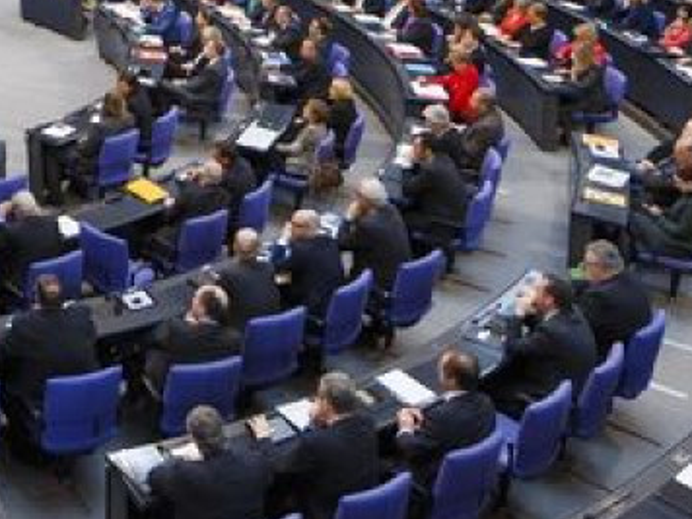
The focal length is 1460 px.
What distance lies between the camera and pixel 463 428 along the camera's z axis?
7761mm

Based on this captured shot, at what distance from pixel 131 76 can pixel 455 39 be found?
348cm

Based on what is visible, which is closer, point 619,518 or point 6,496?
point 619,518

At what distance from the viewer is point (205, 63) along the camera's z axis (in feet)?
51.0

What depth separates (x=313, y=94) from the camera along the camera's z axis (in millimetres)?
15361

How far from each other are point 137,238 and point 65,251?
1.13 m

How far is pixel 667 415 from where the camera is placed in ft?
33.6

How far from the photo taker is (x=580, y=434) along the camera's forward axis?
9.18 metres

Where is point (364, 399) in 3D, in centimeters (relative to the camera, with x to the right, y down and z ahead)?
(9, 77, 813)

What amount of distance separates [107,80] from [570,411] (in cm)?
1074

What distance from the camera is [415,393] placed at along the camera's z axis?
8.35 m

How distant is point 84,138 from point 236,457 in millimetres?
6660

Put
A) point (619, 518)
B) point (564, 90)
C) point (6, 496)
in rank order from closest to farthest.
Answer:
point (619, 518)
point (6, 496)
point (564, 90)

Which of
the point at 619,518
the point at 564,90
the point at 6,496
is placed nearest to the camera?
the point at 619,518

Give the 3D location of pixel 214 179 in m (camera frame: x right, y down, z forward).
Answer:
(-1.05, -0.63, 11.51)

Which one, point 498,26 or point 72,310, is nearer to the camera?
point 72,310

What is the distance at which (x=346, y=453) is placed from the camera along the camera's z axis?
24.3ft

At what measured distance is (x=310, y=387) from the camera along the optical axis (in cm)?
1038

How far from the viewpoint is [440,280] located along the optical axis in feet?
40.6

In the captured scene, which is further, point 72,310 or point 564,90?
point 564,90

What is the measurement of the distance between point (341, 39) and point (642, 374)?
9.54m

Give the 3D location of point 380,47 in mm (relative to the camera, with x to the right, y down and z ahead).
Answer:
(376, -2444, 16881)

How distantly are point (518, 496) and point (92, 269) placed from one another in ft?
11.7
